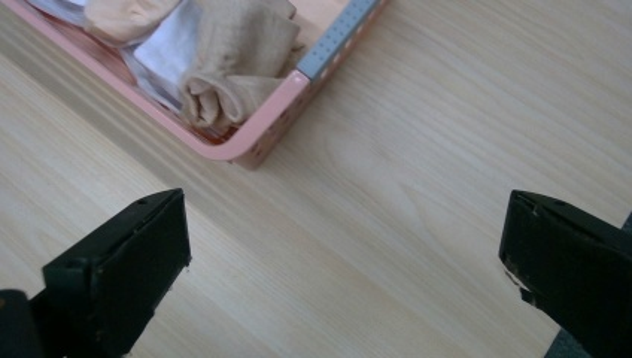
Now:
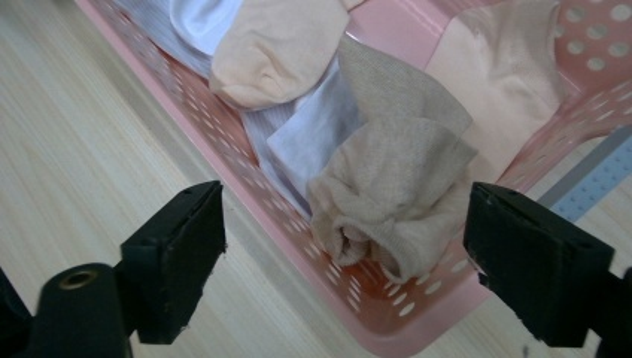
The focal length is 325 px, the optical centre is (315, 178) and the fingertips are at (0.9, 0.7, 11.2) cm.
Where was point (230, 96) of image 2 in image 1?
[103, 31]
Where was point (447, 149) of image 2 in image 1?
[268, 22]
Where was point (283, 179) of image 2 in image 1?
[161, 92]
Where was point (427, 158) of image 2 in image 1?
[244, 23]
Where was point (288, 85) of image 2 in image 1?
[152, 14]
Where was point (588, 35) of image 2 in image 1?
out of view
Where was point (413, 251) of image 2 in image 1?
[244, 91]
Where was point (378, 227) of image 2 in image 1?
[213, 75]
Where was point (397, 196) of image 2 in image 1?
[220, 48]
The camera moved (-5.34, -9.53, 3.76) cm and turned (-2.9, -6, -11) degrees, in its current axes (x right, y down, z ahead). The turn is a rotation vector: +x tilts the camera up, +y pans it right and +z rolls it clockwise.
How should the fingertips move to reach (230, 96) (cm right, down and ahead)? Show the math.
In image 1: (103, 31)
Lens distortion: small
Corrected for the turn = (103, 31) rotated by (2.9, 6, 11) degrees = (175, -14)
Parallax in y = -14 − 96 = -110 px
Pixels from centre = -14 − 178 = -192 px
Depth = (focal length × move down − pixels from centre × move ahead) ÷ parallax = (325 × (-9.53) − (-192) × 3.76) ÷ (-110) = (-3097.25 − (-721.92)) ÷ (-110) = -2375.33 ÷ (-110) = 21.6 cm
Right of the camera = (x − centre x) × depth ÷ focal length = (230 − 315) × 21.6 ÷ 325 = -5.6 cm
Down from the camera = (y − centre y) × depth ÷ focal length = (96 − 178) × 21.6 ÷ 325 = -5.4 cm
Offset = (right, down, depth) − fingertips = (-5.6, -5.4, 21.6) − (0.9, 0.7, 11.2) = (-6.5, -6.1, 10.4) cm
If I closed now, would that point be between the fingertips? no
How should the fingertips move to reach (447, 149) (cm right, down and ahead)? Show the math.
In image 1: (268, 22)
Lens distortion: small
Corrected for the turn = (268, 22) rotated by (2.9, 6, 11) degrees = (334, -1)
Parallax in y = -1 − 149 = -150 px
Pixels from centre = -1 − 178 = -179 px
Depth = (focal length × move down − pixels from centre × move ahead) ÷ parallax = (325 × (-9.53) − (-179) × 3.76) ÷ (-150) = (-3097.25 − (-673.04)) ÷ (-150) = -2424.21 ÷ (-150) = 16.2 cm
Right of the camera = (x − centre x) × depth ÷ focal length = (447 − 315) × 16.2 ÷ 325 = 6.6 cm
Down from the camera = (y − centre y) × depth ÷ focal length = (149 − 178) × 16.2 ÷ 325 = -1.4 cm
Offset = (right, down, depth) − fingertips = (6.6, -1.4, 16.2) − (0.9, 0.7, 11.2) = (5.7, -2.1, 5.0) cm
If I closed now, would that point be between the fingertips? no
